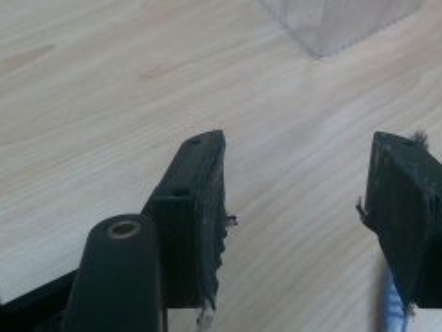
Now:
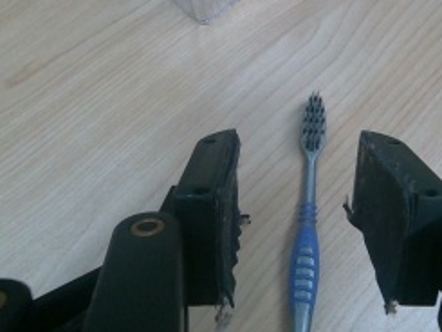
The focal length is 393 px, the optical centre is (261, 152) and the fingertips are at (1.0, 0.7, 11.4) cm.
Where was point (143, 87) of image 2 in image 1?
[259, 101]
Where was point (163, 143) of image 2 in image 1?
[272, 152]
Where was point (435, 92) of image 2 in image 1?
out of view
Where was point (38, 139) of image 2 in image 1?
[161, 128]
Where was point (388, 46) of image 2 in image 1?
out of view
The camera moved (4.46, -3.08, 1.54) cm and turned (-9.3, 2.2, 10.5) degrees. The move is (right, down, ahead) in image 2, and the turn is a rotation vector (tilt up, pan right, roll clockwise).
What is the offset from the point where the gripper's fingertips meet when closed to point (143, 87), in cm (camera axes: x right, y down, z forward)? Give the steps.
Match in image 1: (259, 101)
Lens distortion: small
Corrected for the turn = (259, 101) rotated by (9.3, -2.2, -10.5) degrees = (228, 37)
Parallax in x = 228 - 143 = 85 px
Pixels from centre = 228 - 261 = -33 px
Depth = (focal length × move right - pixels from centre × move ahead) / parallax = (393 × 4.46 - (-33) × 1.54) / 85 = (1752.78 - (-50.82)) / 85 = 1803.6 / 85 = 21.2 cm
Right of the camera = (x - centre x) × depth / focal length = (143 - 261) × 21.2 / 393 = -6.4 cm
Down from the camera = (y - centre y) × depth / focal length = (87 - 152) × 21.2 / 393 = -3.5 cm
From the fingertips = (right, down, depth) - fingertips = (-6.4, -3.5, 21.2) - (1.0, 0.7, 11.4) = (-7.4, -4.2, 9.8) cm
Is that point where the fingertips would close? no
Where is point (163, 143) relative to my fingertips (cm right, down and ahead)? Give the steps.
Match in image 1: (272, 152)
Lens distortion: small
Corrected for the turn = (272, 152) rotated by (9.3, -2.2, -10.5) degrees = (251, 87)
Parallax in x = 251 - 163 = 88 px
Pixels from centre = 251 - 261 = -10 px
Depth = (focal length × move right - pixels from centre × move ahead) / parallax = (393 × 4.46 - (-10) × 1.54) / 88 = (1752.78 - (-15.4)) / 88 = 1768.18 / 88 = 20.1 cm
Right of the camera = (x - centre x) × depth / focal length = (163 - 261) × 20.1 / 393 = -5.0 cm
Down from the camera = (y - centre y) × depth / focal length = (143 - 152) × 20.1 / 393 = -0.5 cm
From the fingertips = (right, down, depth) - fingertips = (-5.0, -0.5, 20.1) - (1.0, 0.7, 11.4) = (-6.0, -1.2, 8.7) cm
Is that point where the fingertips would close? no
